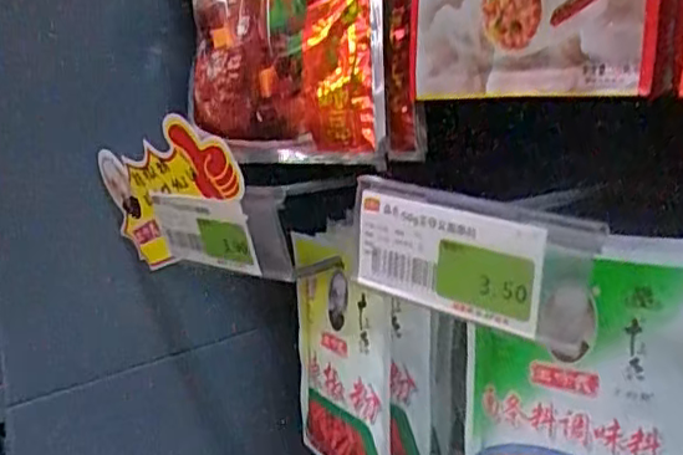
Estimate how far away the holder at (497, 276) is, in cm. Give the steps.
Endpoints: (356, 242), (589, 290)
Physical span ≈ 8.9 cm
Apparent span = √((589 − 356)² + (290 − 242)²) = 238 px
Focal length ≈ 740 px
Depth = focal length × physical span ÷ apparent span = 740 × 8.9 ÷ 238 = 27.7 cm
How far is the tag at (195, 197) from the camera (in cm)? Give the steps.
Endpoints: (109, 195), (287, 195)
Physical span ≈ 9.4 cm
Apparent span = 287 − 109 = 178 px
Depth = focal length × physical span ÷ apparent span = 740 × 9.4 ÷ 178 = 39.1 cm
